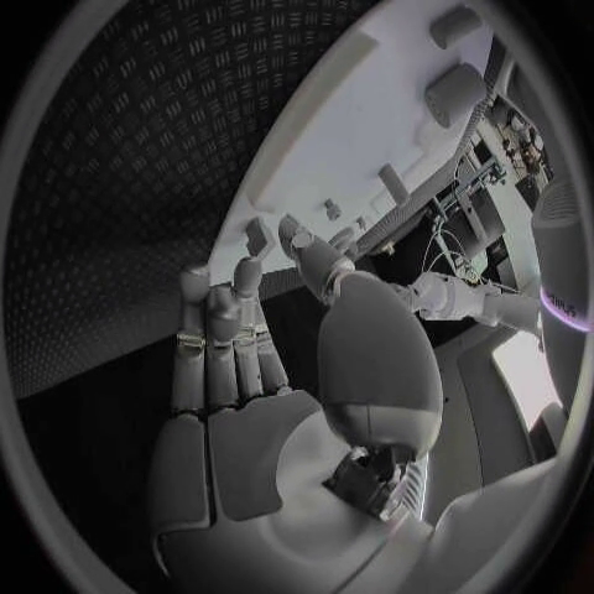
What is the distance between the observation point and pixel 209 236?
12.3 cm

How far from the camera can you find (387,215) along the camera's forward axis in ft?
1.272

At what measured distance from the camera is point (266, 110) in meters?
0.067

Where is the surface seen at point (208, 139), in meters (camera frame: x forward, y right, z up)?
(0.064, -0.043, 0.064)

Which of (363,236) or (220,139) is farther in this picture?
(363,236)

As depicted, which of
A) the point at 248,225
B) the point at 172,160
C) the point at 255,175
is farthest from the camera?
the point at 248,225

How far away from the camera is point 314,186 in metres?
0.113

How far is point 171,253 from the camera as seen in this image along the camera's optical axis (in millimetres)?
110

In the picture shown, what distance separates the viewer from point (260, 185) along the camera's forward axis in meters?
0.092

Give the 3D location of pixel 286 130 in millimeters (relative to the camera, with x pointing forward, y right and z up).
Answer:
(72, -3, 71)

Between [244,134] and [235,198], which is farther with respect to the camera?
[235,198]

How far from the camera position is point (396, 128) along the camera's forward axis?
93mm

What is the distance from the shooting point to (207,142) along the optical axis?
6.5 centimetres

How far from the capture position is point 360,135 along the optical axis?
0.282 ft

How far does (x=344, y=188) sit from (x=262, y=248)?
0.291 ft

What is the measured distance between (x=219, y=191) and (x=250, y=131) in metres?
0.037

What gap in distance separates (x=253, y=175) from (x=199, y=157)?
0.034 meters

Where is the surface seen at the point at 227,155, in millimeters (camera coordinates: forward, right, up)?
(78, -37, 64)

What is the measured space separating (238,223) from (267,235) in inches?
1.00

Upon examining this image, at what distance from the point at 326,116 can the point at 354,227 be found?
0.870ft

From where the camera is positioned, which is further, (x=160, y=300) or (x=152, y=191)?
(x=160, y=300)

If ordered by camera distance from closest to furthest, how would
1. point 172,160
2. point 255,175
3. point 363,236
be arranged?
point 172,160
point 255,175
point 363,236

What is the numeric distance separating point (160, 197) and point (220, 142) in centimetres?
4.2
